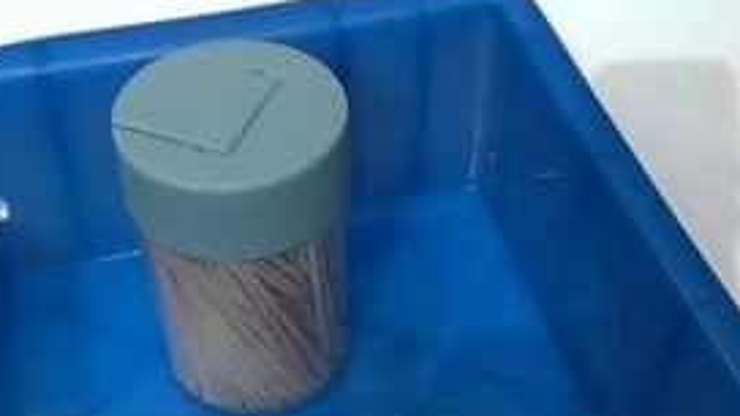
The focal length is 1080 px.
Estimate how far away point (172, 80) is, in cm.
22.4
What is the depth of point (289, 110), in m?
0.221
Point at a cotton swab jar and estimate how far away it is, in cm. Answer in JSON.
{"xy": [232, 131], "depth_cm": 21.3}
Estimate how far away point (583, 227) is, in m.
0.253
